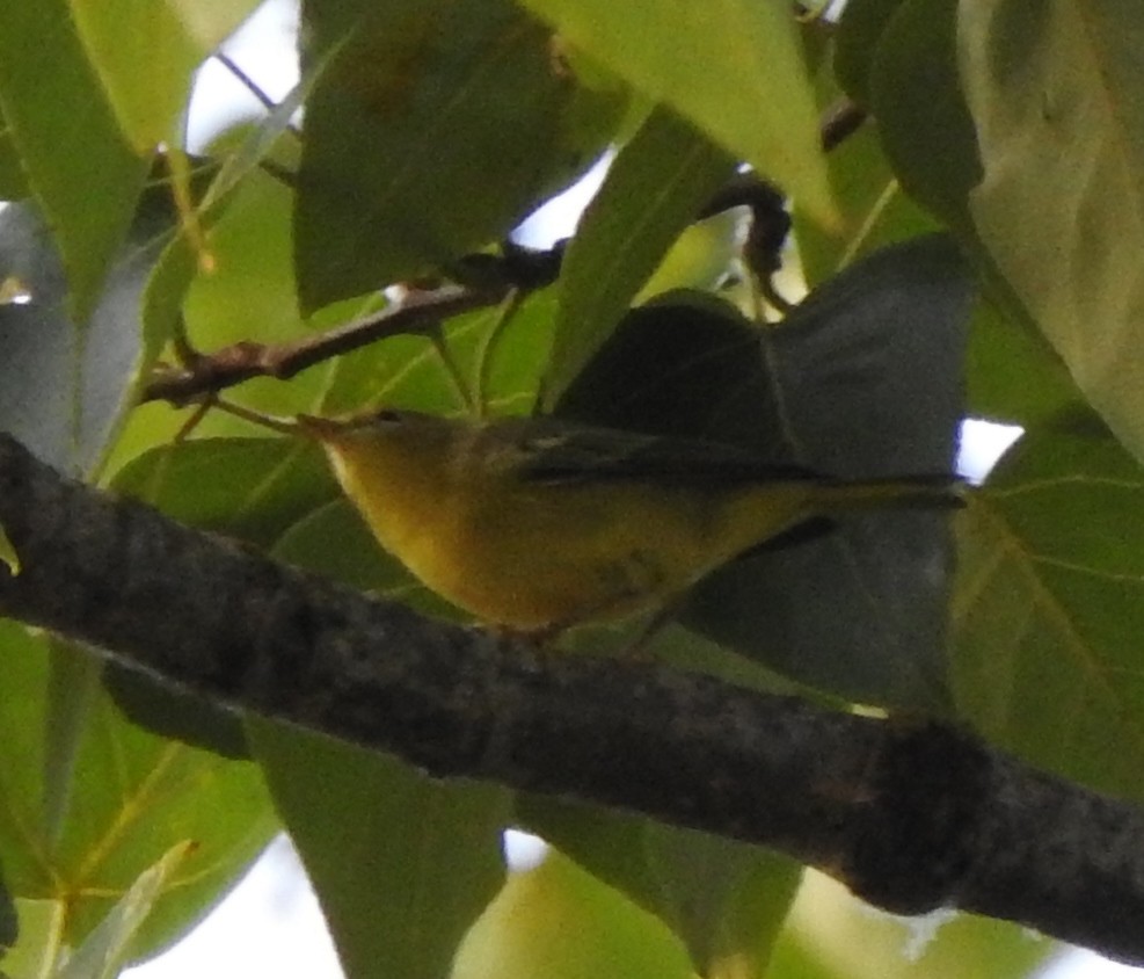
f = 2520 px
What's the depth of point column 327, row 160 in this frame? Answer in a sentence.
Answer: It's 43.6 cm away.
What's the camera depth reading for the small branch located at column 471, row 294? Tell me briefly.
Answer: About 47.4 cm from the camera.
Let me know the depth of the dark green leaf located at column 829, row 423. Tell me briefly.
Answer: Estimated at 43.1 cm.
